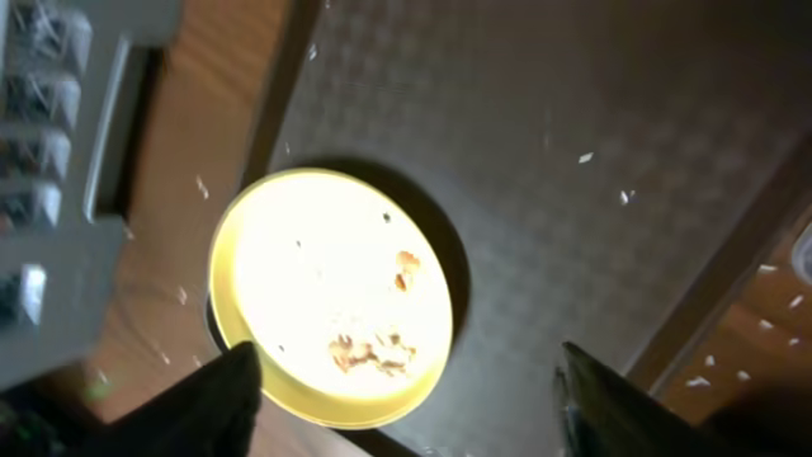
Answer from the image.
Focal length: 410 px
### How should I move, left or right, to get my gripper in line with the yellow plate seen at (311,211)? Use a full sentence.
For alignment with the yellow plate seen at (311,211), the direction of travel is left.

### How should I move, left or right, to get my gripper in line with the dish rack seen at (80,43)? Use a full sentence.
For alignment with the dish rack seen at (80,43), the direction of travel is left.

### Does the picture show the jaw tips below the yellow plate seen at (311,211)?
Yes.

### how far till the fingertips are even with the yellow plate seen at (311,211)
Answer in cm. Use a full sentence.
Along the gripper's pointing direction, the yellow plate seen at (311,211) lies ahead of the fingertips by 20 cm.

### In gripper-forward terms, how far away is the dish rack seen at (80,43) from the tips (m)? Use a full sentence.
Counting only the direction the gripper points, the dish rack seen at (80,43) is ahead of the jaw tips by 0.21 m.

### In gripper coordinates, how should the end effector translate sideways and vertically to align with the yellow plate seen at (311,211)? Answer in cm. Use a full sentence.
The in-plane displacement from the gripper axis to the yellow plate seen at (311,211) amounts to 7 cm left and 4 cm down.

